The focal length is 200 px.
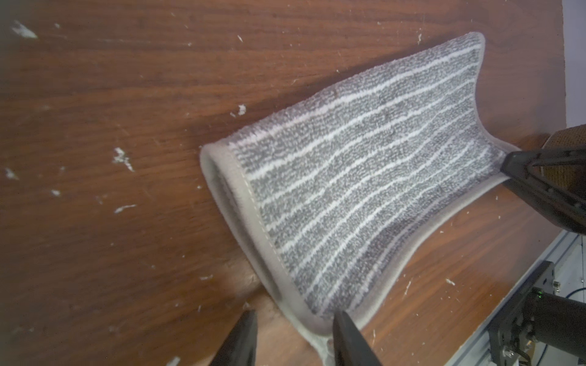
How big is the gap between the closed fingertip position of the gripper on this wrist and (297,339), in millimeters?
46

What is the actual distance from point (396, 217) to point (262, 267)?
98 millimetres

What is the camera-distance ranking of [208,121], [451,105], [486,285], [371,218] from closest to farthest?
[208,121], [371,218], [451,105], [486,285]

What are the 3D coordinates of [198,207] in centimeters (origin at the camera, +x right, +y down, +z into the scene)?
(-4.5, 0.8, 9.8)

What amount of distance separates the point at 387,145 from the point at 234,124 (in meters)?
0.10

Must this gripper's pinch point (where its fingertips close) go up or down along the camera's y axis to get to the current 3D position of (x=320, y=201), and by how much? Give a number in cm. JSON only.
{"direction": "up", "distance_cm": 4.4}

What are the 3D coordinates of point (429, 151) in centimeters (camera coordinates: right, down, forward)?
(10.8, -2.9, 16.2)

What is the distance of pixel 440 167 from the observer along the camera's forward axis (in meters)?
0.17

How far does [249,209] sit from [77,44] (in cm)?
8.7

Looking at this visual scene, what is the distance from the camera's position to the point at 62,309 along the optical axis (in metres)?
0.08

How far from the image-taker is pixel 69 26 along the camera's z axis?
0.08 meters

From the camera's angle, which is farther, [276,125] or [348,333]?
[276,125]

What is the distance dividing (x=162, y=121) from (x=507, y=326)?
404 millimetres

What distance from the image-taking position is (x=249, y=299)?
111 mm

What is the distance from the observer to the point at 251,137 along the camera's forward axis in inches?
3.63

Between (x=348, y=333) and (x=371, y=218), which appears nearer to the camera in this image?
(x=348, y=333)

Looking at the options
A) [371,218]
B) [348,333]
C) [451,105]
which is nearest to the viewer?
[348,333]

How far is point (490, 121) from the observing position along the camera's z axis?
215 mm

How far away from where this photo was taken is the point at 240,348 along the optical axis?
6.8 cm

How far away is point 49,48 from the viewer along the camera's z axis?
0.07m

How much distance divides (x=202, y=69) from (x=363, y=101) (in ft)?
0.30

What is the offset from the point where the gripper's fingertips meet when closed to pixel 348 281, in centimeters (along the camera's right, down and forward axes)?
(3.3, 0.0, 2.6)

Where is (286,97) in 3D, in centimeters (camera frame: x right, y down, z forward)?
(-0.3, -4.8, 11.5)

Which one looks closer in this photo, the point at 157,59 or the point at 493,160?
the point at 157,59

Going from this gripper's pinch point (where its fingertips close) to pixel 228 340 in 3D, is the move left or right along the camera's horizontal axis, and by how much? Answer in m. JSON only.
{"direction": "left", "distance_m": 0.023}

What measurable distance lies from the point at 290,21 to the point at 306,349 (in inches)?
7.17

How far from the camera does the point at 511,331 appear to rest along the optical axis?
254mm
